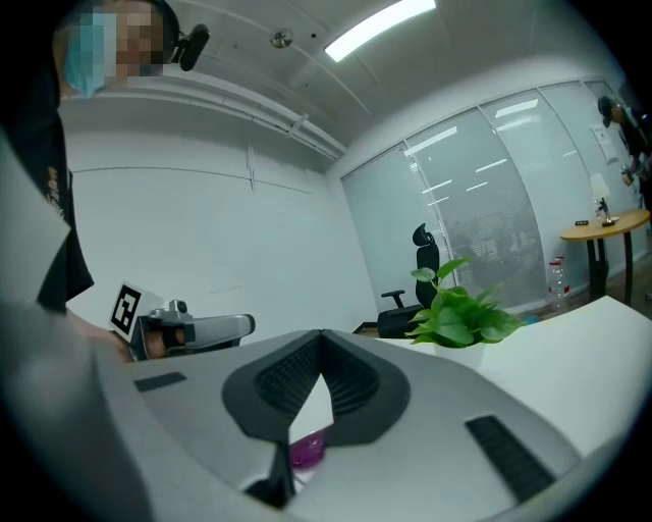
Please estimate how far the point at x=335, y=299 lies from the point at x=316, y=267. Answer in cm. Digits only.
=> 49.3
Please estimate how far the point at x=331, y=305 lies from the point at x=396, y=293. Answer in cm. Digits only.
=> 81.2
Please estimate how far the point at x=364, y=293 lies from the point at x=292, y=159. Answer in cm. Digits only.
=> 239.9
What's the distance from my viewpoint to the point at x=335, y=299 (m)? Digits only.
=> 1.962
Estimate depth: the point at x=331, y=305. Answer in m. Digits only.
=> 1.886
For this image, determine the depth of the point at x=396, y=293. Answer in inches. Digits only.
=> 57.1
